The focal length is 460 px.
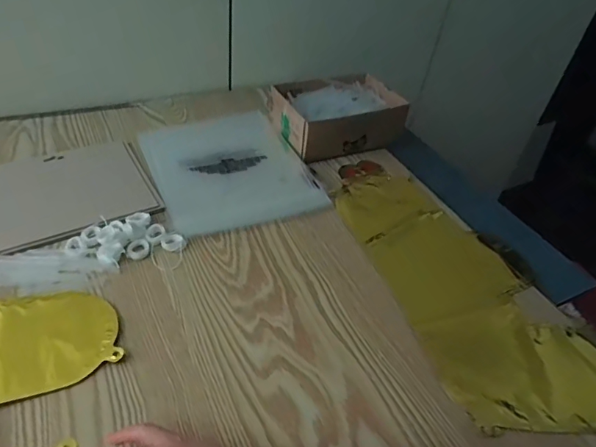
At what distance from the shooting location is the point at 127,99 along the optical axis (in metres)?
0.828

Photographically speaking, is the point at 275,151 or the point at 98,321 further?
the point at 275,151

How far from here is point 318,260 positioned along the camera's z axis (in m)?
0.563

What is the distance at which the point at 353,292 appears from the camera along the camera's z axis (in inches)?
20.95

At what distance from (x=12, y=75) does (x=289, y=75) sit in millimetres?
717

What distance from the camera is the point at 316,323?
492mm

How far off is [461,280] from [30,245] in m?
0.545

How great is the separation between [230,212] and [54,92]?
41.2 cm

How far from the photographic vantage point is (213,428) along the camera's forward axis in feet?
1.299

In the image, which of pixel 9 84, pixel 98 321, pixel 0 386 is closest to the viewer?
pixel 0 386

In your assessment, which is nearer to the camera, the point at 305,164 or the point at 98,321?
the point at 98,321

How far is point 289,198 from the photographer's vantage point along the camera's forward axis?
63.2 centimetres

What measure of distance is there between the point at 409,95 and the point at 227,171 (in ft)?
2.033

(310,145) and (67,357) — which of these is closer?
(67,357)

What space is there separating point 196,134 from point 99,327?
369 millimetres

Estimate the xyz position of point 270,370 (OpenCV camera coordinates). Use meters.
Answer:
(-0.026, 0.142, 0.445)

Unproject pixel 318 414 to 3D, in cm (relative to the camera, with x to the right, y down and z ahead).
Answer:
(1.8, 17.2, 41.7)

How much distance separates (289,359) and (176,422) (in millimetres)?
120

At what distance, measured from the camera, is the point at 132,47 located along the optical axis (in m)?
0.801

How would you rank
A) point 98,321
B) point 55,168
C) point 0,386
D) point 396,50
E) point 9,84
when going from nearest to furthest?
point 0,386, point 98,321, point 55,168, point 9,84, point 396,50

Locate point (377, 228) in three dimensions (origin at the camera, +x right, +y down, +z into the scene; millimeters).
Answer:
(103, 6, 609)

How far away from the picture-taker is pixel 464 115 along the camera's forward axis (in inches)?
36.69

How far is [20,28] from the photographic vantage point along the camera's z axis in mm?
695
